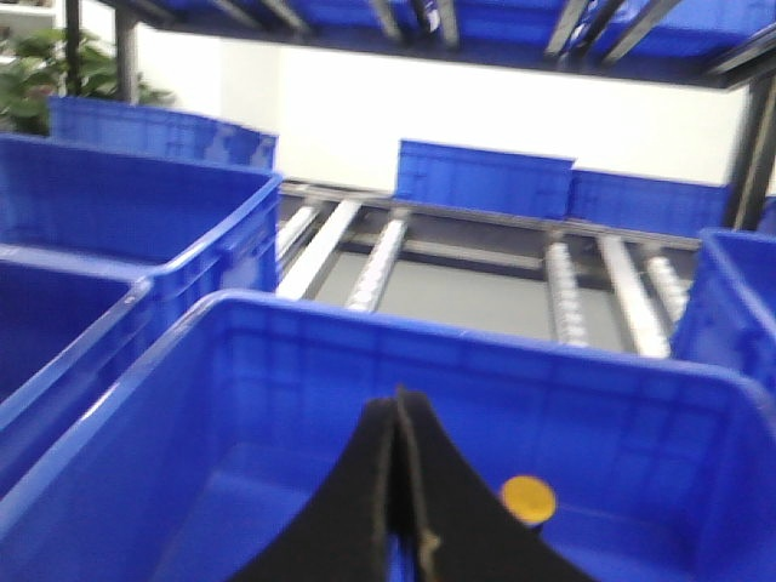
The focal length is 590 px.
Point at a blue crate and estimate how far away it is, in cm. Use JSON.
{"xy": [438, 175], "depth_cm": 137.3}
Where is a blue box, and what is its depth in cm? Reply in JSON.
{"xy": [117, 126], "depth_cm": 160.1}
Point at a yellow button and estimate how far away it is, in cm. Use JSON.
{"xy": [526, 496], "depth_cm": 42.3}
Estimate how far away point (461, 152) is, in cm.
135.3
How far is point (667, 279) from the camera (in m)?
0.968
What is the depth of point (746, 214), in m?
1.577
